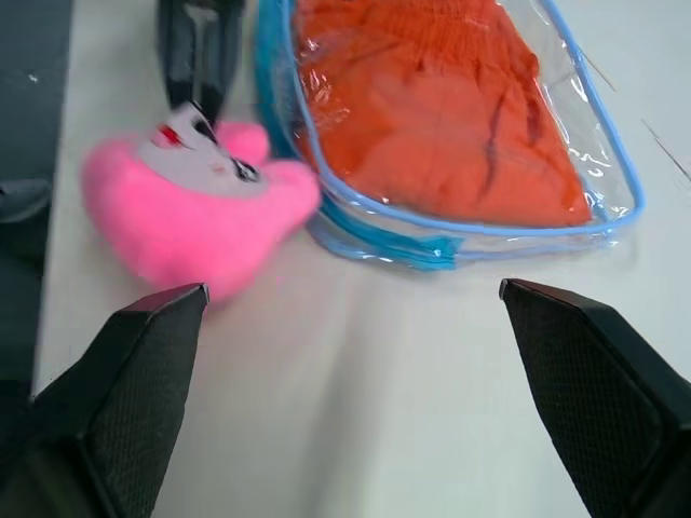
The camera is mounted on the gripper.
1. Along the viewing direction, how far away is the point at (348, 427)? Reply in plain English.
Estimated at 0.169 meters.
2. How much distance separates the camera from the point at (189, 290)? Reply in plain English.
The depth is 0.091 meters.
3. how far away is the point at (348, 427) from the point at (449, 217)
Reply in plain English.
About 0.110 meters apart.
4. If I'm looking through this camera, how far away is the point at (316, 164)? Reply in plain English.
The camera is 0.191 meters from the point at (316, 164).
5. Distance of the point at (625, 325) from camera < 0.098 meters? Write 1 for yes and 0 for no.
1
